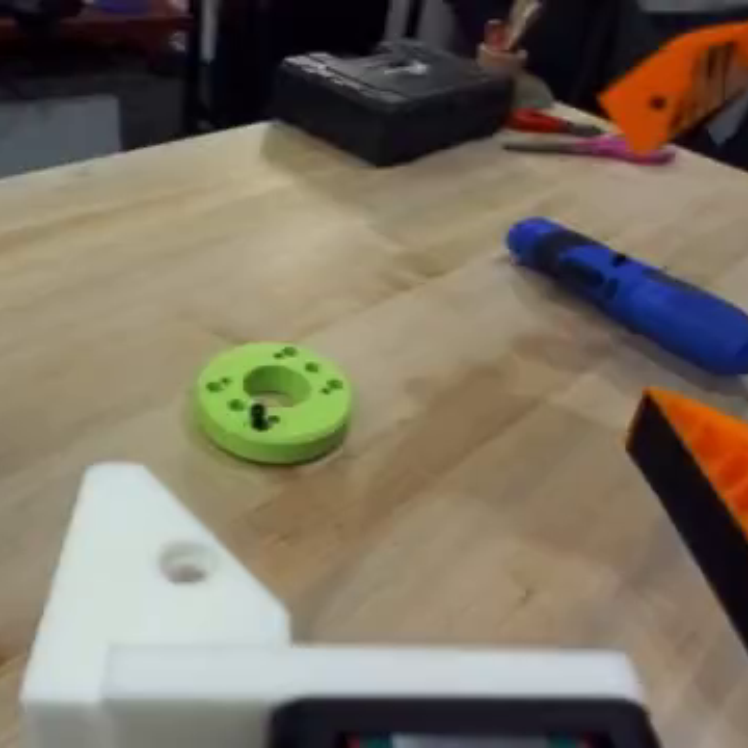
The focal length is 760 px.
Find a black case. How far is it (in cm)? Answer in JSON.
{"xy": [402, 102], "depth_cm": 72.0}
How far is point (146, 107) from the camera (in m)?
3.17
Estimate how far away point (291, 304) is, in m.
0.53
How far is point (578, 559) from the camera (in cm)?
37.5
